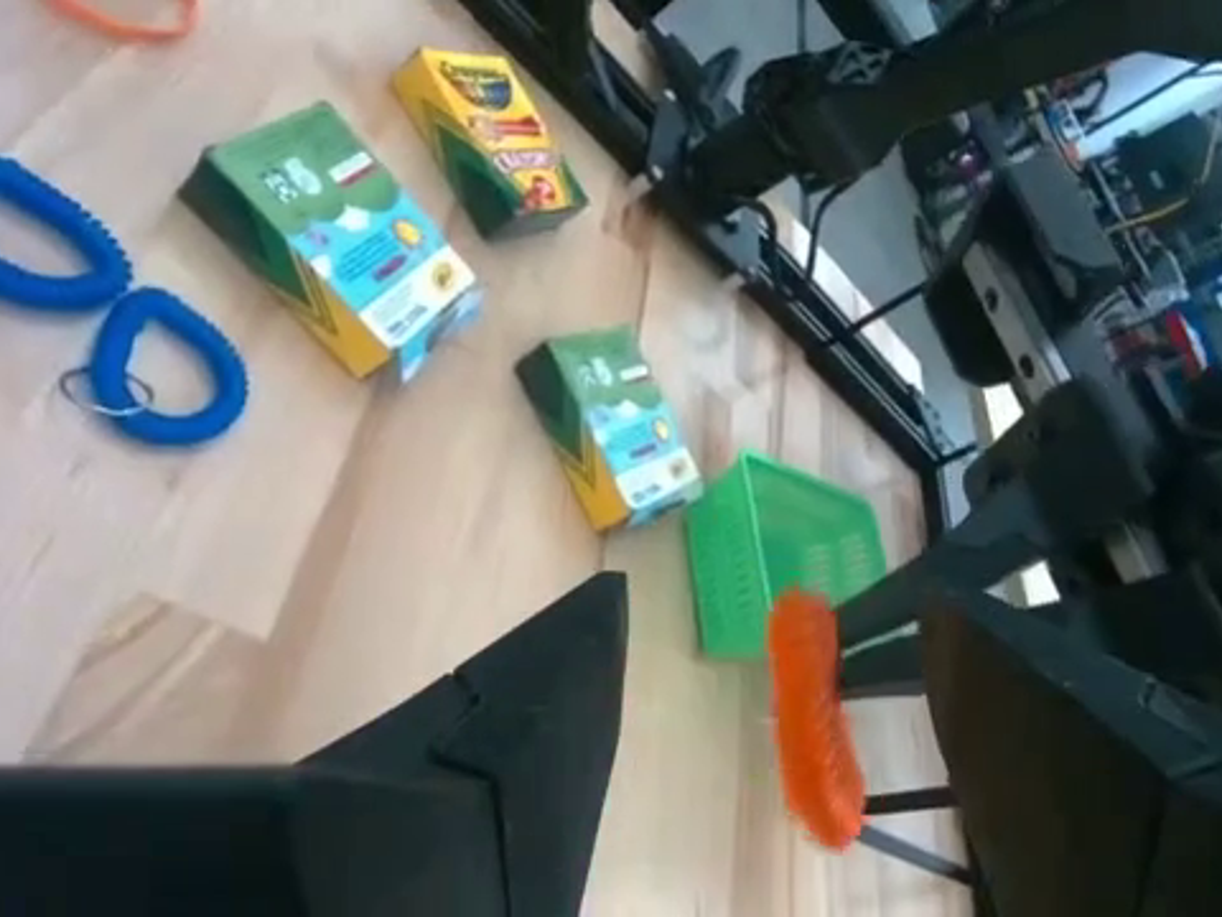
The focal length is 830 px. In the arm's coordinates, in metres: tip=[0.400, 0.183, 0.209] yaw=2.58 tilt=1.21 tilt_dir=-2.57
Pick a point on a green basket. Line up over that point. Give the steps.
Green basket: pixel (782, 531)
Where the gripper would land: (148, 848)
Gap right in the picture ~ 0.296 m
Gap up in the picture ~ 0.243 m
Picture right, in the arm's axes = (cos(yaw), sin(yaw)) = (cos(2.58), sin(2.58)) = (-0.846, 0.533)
Picture up, in the arm's axes = (-sin(yaw), cos(yaw)) = (-0.533, -0.846)
Move = gap right * picture right + gap up * picture up = 0.296 * (-0.846, 0.533) + 0.243 * (-0.533, -0.846) = (-0.380, -0.048) m
Target = tip + move = (0.400, 0.183) + (-0.380, -0.048) = (0.020, 0.135) m
Length of the move = sqrt((-0.380)**2 + (-0.048)**2) = 0.383 m
Lined up already (within 0.02 m)? 0.383 >= 0.02, so no
